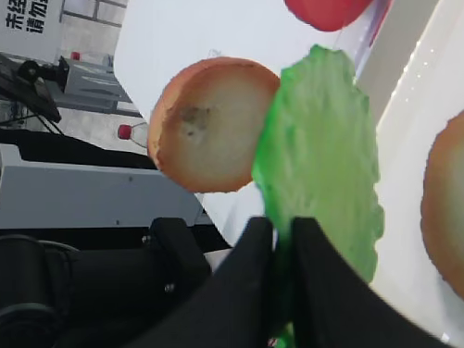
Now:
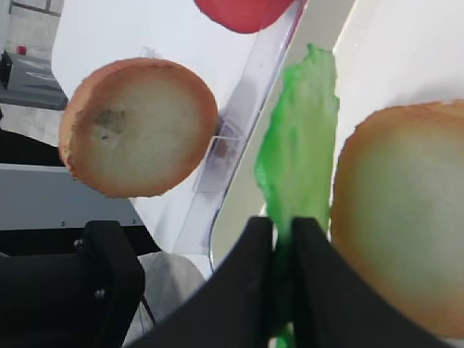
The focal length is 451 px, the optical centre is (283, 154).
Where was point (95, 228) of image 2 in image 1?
[163, 224]
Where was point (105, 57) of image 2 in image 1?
[169, 60]
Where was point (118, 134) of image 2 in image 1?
[202, 131]
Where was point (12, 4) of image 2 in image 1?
[62, 12]
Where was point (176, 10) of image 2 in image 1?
[244, 13]
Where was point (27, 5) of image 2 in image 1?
[76, 13]
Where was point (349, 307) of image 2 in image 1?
on the gripper
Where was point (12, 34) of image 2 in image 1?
[61, 42]
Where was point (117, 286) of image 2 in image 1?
[185, 280]
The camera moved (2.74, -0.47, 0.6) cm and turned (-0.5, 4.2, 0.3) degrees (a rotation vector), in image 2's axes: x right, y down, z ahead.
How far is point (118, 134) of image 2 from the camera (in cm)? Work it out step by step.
Match in image 1: (202, 131)
Lens distortion: small
Corrected for the turn = (202, 131) rotated by (0.5, -4.2, -0.3) degrees = (167, 127)
Shift in x = 167 - 118 = 49 px
Pixels from centre = 167 - 283 = -116 px
Depth = (focal length * move right - pixels from centre * move ahead) / shift = (451 * 2.74 - (-116) * 0.6) / 49 = (1235.74 - (-69.6)) / 49 = 1305.34 / 49 = 26.6 cm
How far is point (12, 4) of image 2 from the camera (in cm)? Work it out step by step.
Match in image 1: (62, 12)
Lens distortion: small
Corrected for the turn = (62, 12) rotated by (0.5, -4.2, -0.3) degrees = (18, 3)
Shift in x = 18 - 12 = 6 px, too small to triangulate
Depth by eye ≈ 220.9 cm
